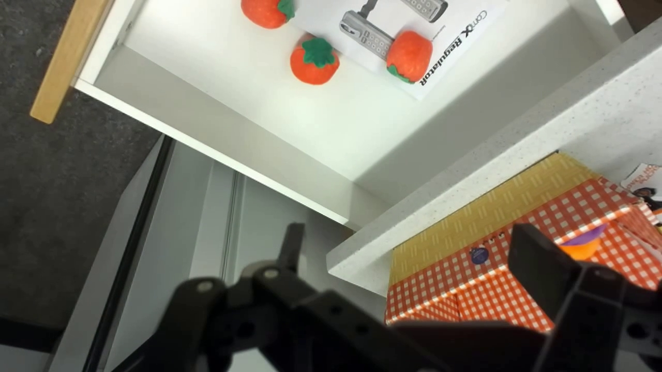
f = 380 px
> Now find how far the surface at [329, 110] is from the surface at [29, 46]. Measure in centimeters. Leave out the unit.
109.0
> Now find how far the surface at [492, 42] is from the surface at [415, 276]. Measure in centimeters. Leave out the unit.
30.1
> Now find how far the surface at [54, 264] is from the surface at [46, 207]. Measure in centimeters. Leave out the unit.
40.6
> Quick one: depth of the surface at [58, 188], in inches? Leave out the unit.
57.6
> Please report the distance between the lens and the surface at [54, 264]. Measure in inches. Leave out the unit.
69.9
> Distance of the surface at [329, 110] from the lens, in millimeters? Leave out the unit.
534
